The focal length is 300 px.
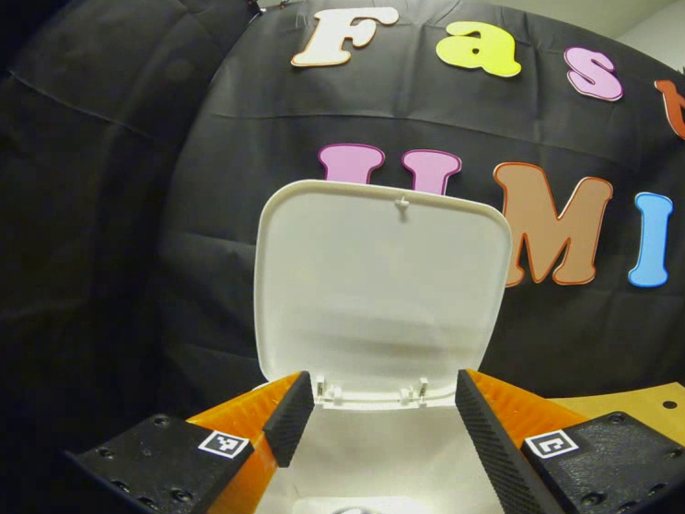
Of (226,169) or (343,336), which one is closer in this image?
(343,336)

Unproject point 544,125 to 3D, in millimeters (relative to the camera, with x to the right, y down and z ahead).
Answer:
(440, -329, 468)

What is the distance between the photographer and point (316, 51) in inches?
23.44

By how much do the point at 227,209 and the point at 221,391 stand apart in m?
0.608

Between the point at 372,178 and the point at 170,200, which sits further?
the point at 170,200

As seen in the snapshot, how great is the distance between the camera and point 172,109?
54.2 cm

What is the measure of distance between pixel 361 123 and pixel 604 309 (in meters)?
0.753

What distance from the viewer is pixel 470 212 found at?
181 mm

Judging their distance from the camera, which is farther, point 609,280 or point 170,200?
point 170,200

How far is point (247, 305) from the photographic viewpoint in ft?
2.241

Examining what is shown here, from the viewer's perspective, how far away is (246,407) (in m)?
0.106

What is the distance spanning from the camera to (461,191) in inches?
20.49

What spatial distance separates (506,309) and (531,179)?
12.29 inches

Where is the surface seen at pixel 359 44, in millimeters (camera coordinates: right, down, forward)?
(16, -625, 570)

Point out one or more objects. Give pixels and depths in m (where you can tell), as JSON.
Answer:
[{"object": "bin", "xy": [389, 453]}, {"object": "upright lid", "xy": [381, 289], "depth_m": 0.193}]

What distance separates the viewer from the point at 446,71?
0.520 metres

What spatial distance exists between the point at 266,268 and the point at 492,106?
0.618m

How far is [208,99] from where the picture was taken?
2.122ft
